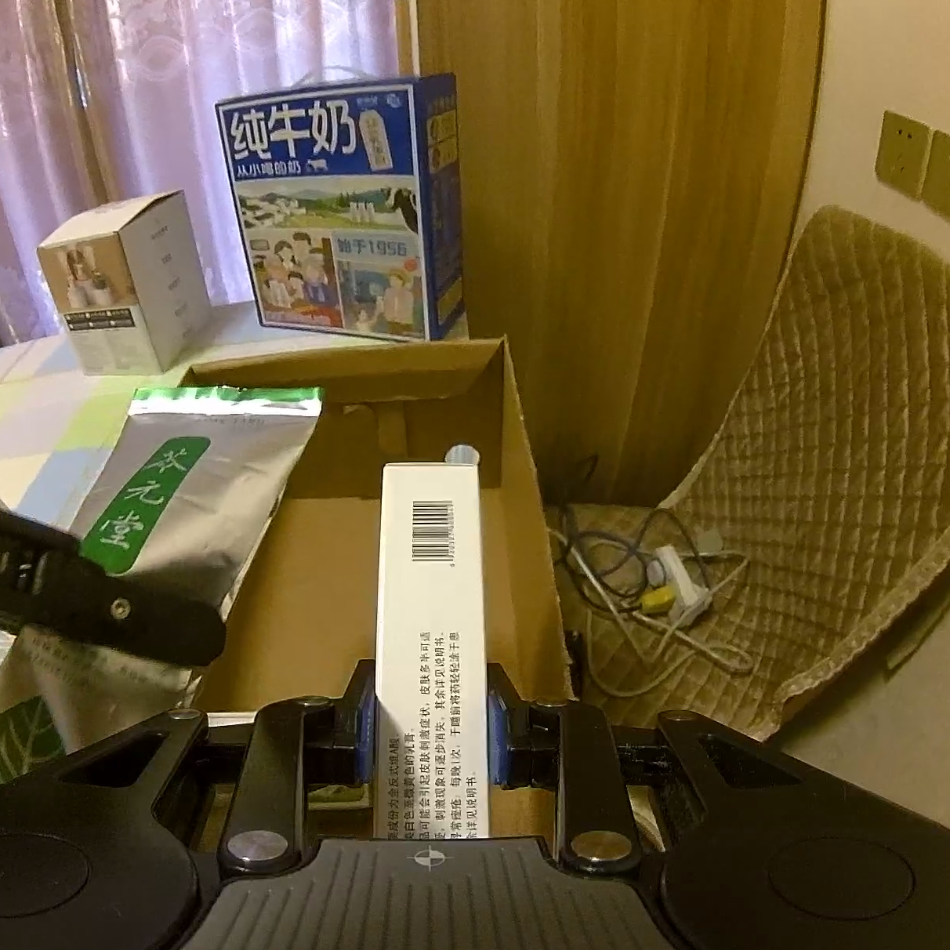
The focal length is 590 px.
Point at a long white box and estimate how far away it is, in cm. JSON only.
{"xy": [432, 664], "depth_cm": 11.5}
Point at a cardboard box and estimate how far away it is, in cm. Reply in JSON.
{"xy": [123, 274], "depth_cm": 50.0}
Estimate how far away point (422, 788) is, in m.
0.103
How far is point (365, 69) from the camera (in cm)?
103.8
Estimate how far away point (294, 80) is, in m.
1.049
